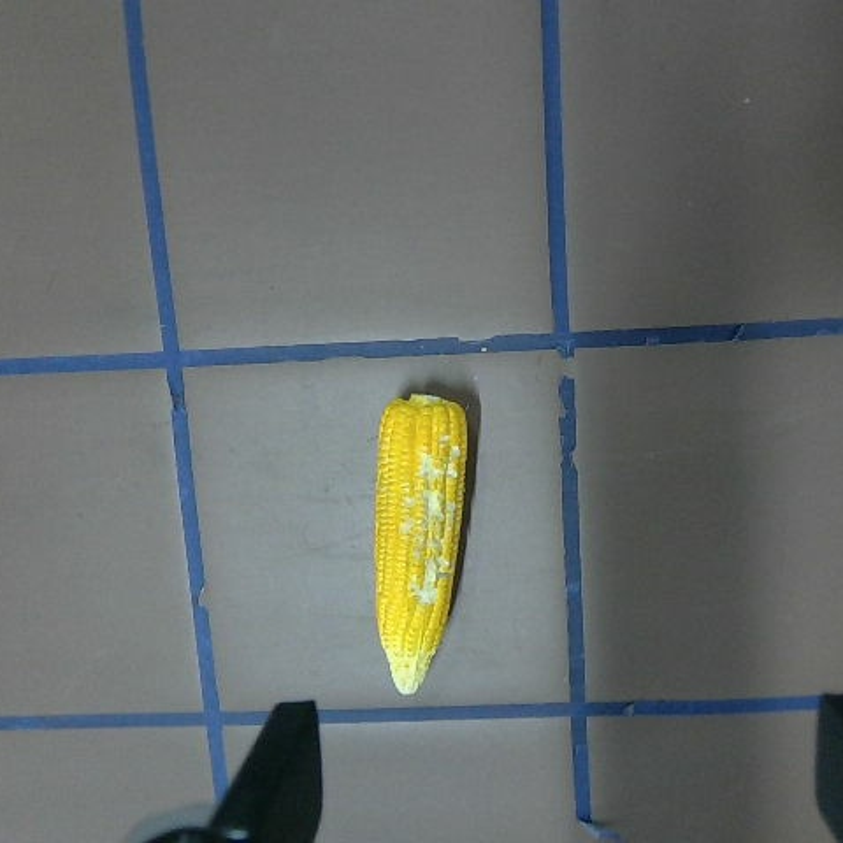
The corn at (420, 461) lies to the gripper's left.
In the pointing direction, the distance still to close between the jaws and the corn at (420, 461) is 11.5 inches.
